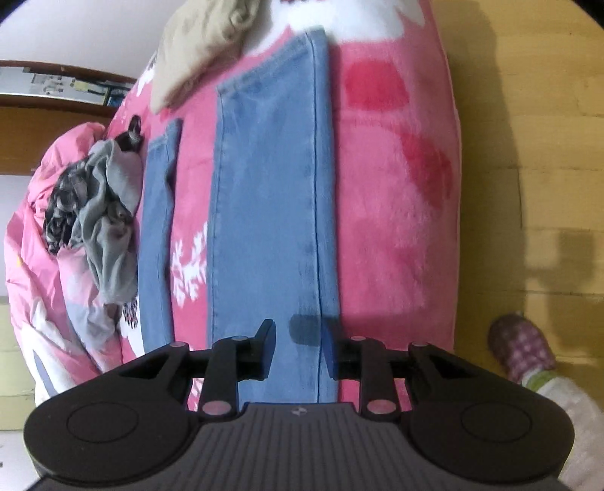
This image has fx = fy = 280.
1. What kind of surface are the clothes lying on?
A pink patterned bed cover
2. Checking: how far is the crumpled grey garment at [110, 227] from point [426, 294]? Measure in metres.
0.459 meters
3. Which sits in front relative to the camera, the crumpled grey garment at [110, 227] or point [380, 390]?
point [380, 390]
4. Let me know the depth of the yellow wooden floor at [529, 151]. Measure in metres.
0.412 meters
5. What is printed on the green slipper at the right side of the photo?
The slipper is pinkish-purple, not green; it has a checked pattern
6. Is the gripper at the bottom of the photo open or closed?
The gripper is open, with a gap between its two black fingers.
